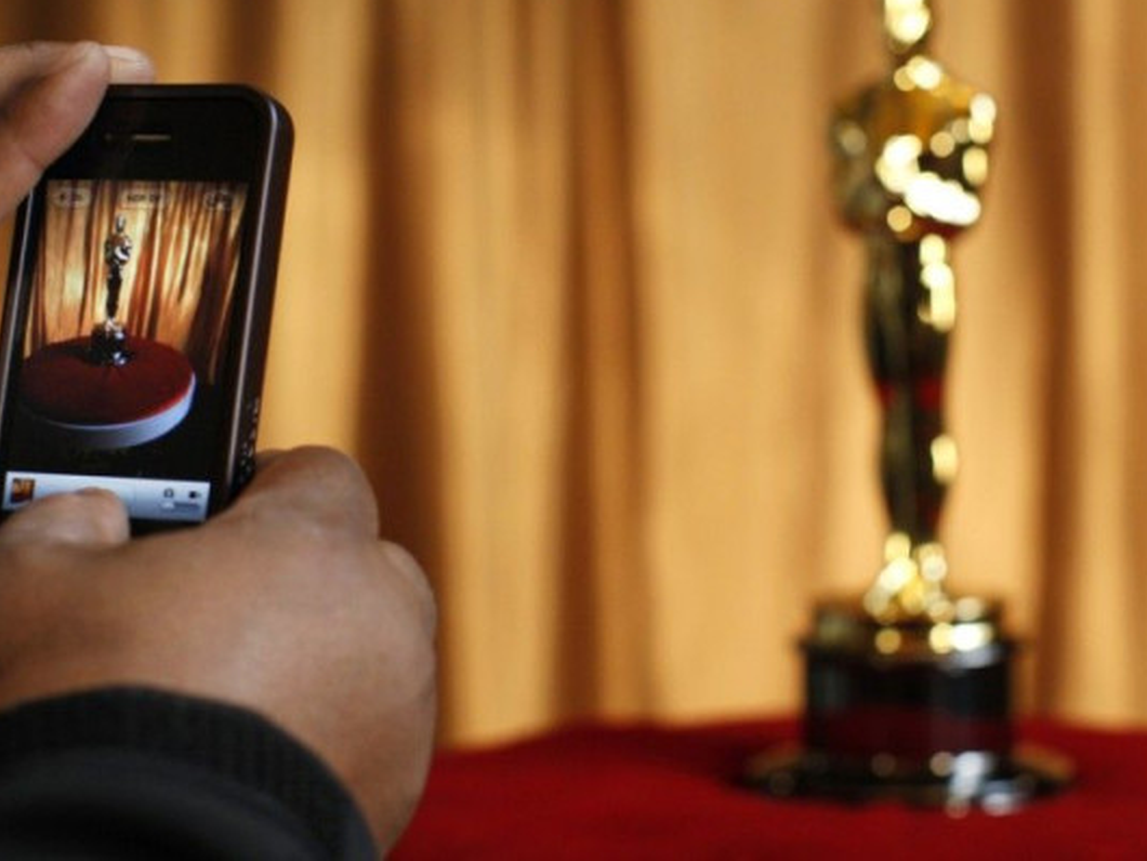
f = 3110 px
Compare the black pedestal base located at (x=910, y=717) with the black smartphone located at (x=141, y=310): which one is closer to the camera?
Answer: The black smartphone
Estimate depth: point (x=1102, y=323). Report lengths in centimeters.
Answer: 171.4 centimeters
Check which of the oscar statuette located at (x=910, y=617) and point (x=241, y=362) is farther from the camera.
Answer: The oscar statuette located at (x=910, y=617)
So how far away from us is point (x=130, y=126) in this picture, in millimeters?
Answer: 801 millimeters
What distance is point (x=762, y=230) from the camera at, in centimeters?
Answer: 181.5 centimeters
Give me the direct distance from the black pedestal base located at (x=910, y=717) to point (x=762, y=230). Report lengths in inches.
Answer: 27.2 inches
